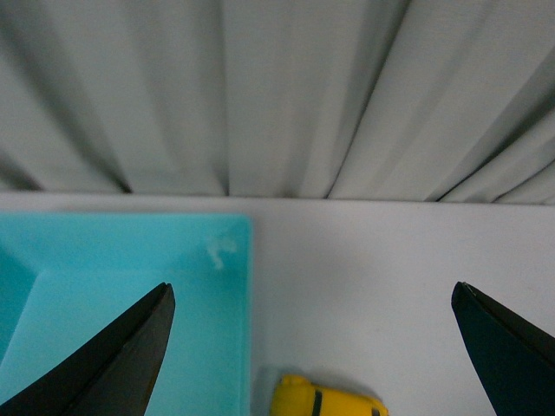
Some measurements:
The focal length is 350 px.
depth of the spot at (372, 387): 0.335 m
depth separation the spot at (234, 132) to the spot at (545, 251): 0.115 m
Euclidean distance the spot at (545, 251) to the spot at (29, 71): 0.597 m
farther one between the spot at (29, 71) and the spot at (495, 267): The spot at (495, 267)
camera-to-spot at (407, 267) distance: 0.417 m
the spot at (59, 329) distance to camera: 0.339 m
